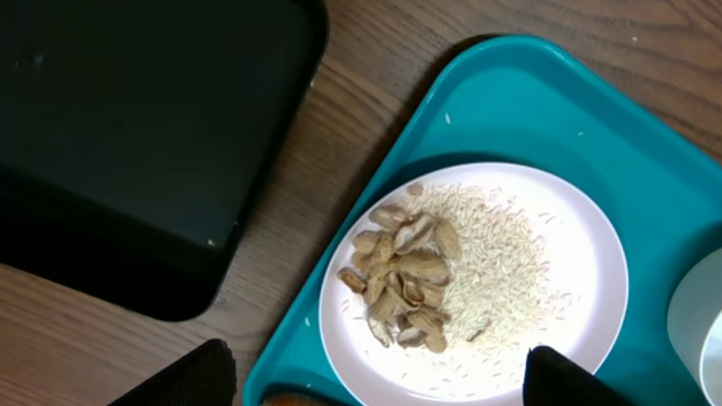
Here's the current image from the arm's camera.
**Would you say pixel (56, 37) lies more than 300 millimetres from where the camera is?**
no

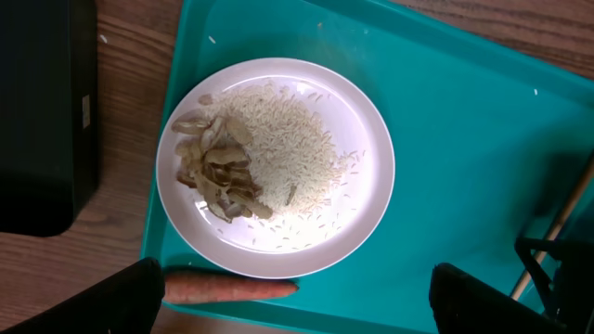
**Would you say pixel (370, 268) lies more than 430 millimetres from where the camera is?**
no

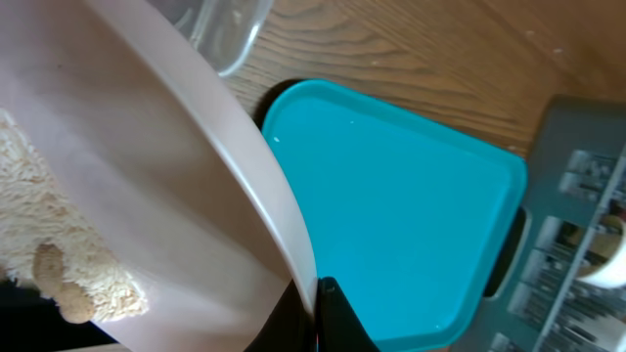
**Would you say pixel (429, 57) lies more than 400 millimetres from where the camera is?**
no

